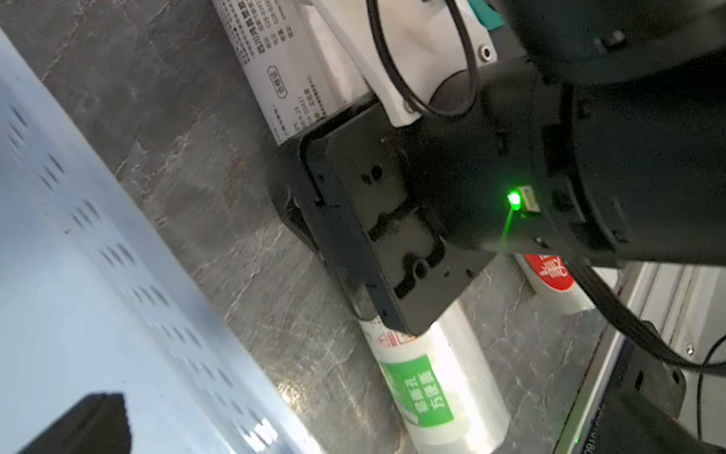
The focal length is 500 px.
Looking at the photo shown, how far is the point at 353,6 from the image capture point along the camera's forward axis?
144 millimetres

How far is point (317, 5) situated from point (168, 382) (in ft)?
0.494

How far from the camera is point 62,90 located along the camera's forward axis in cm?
19.1

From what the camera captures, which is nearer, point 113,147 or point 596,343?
point 113,147

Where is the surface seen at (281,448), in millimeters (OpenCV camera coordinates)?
(-25, 60, 163)

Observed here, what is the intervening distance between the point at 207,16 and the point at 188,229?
9.3 cm

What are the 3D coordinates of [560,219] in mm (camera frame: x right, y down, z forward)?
(50, -3, 130)

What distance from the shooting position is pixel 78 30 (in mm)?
194

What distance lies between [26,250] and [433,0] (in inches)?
6.58

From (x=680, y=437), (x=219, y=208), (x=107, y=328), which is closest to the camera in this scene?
(x=680, y=437)

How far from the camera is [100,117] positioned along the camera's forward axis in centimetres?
19.8

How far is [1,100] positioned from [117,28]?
8.8cm

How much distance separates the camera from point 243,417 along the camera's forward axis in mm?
174

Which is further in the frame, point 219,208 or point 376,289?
point 219,208

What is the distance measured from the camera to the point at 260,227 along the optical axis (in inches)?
9.27

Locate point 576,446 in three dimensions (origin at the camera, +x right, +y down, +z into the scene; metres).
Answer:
(0.133, 0.124, 0.345)

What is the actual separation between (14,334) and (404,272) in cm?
13.9

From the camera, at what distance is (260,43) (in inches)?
7.75

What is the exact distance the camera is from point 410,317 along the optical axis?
0.169m

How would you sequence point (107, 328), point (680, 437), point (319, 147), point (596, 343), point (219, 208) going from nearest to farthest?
point (680, 437)
point (319, 147)
point (107, 328)
point (219, 208)
point (596, 343)

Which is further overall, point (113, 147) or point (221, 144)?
point (221, 144)

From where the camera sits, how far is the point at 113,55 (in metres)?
0.201
